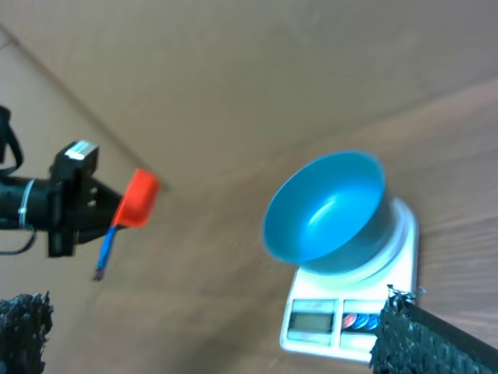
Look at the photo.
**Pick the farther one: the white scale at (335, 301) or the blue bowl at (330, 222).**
blue bowl

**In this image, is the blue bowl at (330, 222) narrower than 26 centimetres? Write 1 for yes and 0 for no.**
1

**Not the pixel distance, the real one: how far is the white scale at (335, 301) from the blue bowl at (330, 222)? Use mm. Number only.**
109

